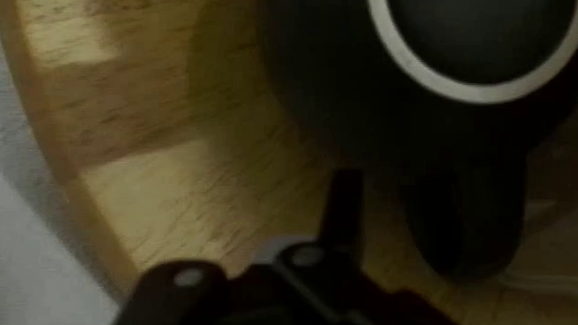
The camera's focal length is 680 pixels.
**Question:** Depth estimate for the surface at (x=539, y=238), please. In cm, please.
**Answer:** approximately 20.7 cm

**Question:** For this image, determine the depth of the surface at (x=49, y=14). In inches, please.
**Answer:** approximately 8.8 in

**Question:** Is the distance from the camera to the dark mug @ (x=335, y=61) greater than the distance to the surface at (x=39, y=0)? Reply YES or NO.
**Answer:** NO

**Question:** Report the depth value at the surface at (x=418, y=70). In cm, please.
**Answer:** approximately 16.0 cm

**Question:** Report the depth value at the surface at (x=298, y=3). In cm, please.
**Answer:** approximately 17.6 cm

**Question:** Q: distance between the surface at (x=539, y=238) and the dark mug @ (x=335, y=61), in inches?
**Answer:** approximately 3.6 in

